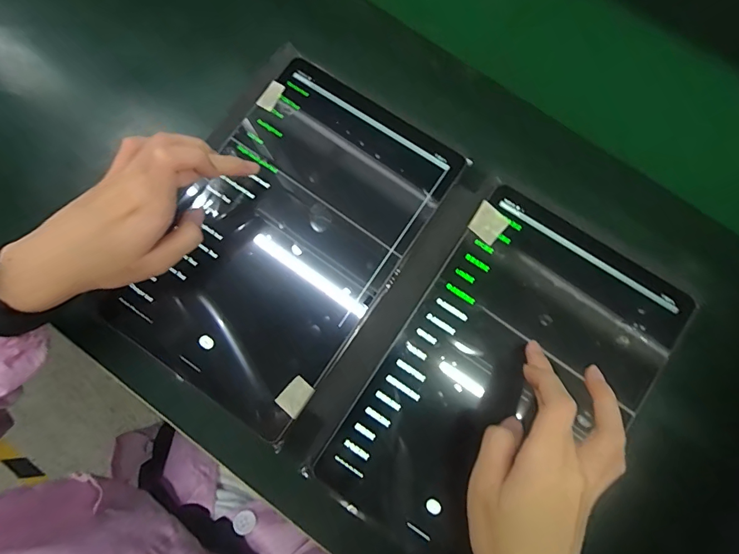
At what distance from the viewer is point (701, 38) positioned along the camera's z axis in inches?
17.02

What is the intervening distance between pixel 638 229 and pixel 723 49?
0.830ft

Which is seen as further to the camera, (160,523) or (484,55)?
(484,55)

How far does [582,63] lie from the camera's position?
1.578 feet

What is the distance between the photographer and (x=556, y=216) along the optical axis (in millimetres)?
324

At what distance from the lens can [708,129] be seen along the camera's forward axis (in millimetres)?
448

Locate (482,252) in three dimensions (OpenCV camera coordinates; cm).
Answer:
(8.4, -1.8, 31.9)

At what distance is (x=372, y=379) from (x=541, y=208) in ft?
0.594

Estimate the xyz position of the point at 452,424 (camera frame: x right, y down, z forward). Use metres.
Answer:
(0.058, 0.103, 0.298)

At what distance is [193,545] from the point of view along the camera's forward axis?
302mm

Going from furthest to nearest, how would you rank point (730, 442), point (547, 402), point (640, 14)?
point (640, 14) > point (730, 442) > point (547, 402)

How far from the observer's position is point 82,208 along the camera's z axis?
26.8 cm

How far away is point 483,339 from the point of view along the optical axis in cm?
30.9

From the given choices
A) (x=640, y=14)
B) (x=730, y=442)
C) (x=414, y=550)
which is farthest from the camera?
(x=640, y=14)

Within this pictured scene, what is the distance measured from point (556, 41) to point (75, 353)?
46.26 inches

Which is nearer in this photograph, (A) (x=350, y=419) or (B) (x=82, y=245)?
(B) (x=82, y=245)

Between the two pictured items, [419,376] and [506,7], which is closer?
[419,376]

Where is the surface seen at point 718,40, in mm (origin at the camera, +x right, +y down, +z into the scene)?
(349, -236, 427)

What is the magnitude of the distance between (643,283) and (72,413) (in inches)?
47.27

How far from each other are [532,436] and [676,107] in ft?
1.396

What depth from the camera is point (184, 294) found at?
1.052 ft

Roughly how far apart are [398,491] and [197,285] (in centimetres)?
20.8

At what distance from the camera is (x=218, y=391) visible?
305 mm
